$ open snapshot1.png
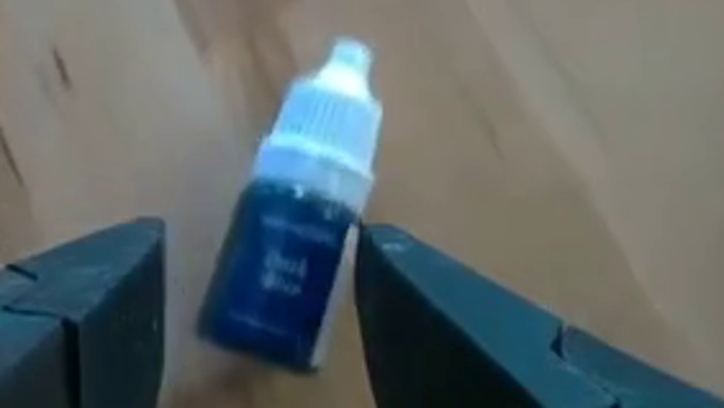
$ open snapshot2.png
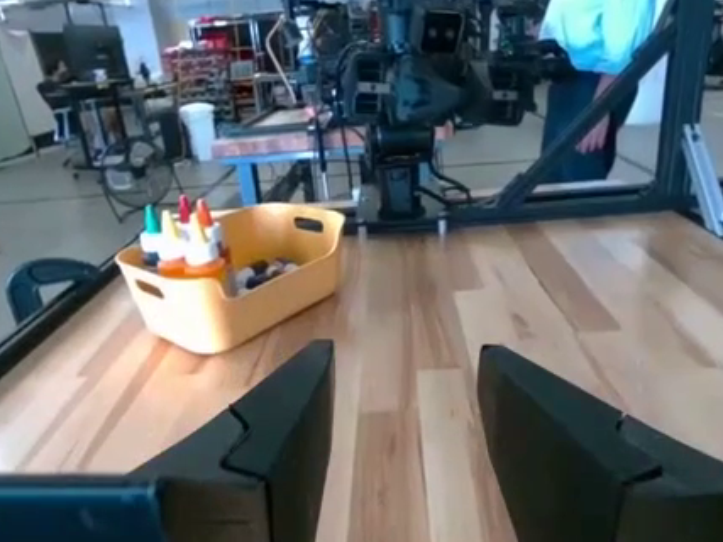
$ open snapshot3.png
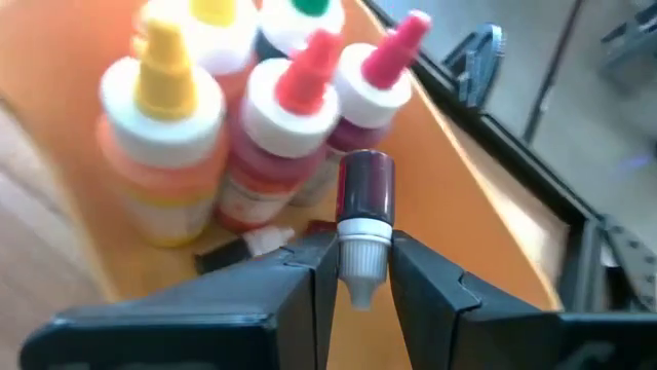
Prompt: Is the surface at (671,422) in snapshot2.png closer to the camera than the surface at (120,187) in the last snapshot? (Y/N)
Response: N

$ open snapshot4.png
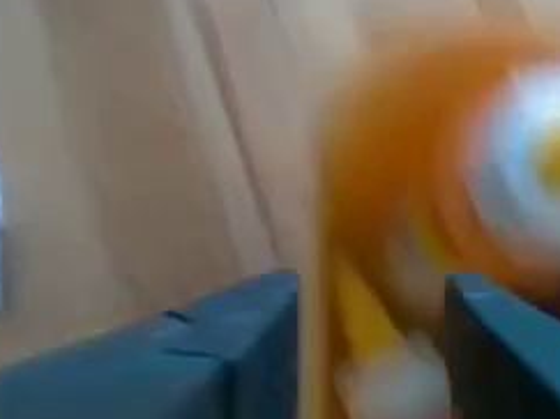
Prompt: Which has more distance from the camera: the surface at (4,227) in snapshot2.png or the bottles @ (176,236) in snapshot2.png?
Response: surface at (4,227) in snapshot2.png

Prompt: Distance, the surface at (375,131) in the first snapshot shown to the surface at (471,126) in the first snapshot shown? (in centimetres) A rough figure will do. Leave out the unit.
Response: 2

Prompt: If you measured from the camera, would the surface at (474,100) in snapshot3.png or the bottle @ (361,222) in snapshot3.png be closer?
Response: bottle @ (361,222) in snapshot3.png

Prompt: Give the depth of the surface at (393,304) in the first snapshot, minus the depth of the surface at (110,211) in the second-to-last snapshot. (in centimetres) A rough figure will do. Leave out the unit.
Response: -5

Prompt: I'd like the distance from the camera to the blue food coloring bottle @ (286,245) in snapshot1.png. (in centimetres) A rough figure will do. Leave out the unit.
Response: 11

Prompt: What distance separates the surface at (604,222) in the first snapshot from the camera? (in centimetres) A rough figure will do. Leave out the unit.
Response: 14

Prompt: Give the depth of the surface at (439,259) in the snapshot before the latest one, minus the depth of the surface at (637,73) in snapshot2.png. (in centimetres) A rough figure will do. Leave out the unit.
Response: -58

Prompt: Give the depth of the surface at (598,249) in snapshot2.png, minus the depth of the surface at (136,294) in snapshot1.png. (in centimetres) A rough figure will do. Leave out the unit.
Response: 55

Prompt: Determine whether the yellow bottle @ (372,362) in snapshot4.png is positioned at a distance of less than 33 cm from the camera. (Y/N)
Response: Y

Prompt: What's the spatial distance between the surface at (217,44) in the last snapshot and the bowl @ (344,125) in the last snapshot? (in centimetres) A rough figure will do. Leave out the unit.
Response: 8

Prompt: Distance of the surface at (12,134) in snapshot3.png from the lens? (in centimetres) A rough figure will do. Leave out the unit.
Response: 15

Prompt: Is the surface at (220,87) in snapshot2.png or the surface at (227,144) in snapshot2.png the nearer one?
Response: surface at (227,144) in snapshot2.png

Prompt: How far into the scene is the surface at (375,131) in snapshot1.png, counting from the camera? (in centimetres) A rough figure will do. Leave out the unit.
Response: 13

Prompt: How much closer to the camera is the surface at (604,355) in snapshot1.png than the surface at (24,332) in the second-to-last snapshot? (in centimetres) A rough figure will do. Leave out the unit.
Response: 5

